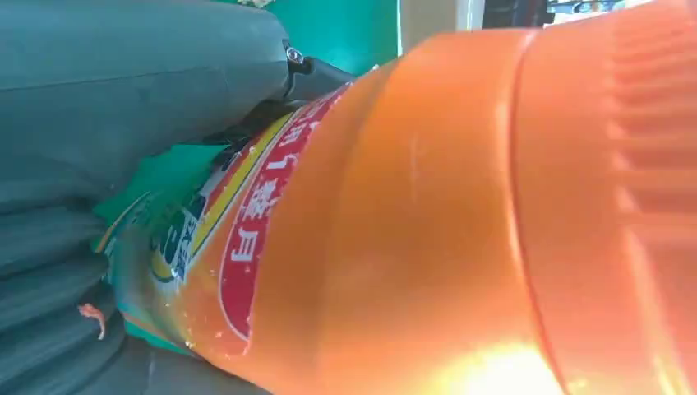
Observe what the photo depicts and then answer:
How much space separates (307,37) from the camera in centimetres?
50.4

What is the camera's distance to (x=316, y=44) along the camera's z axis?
0.522 m
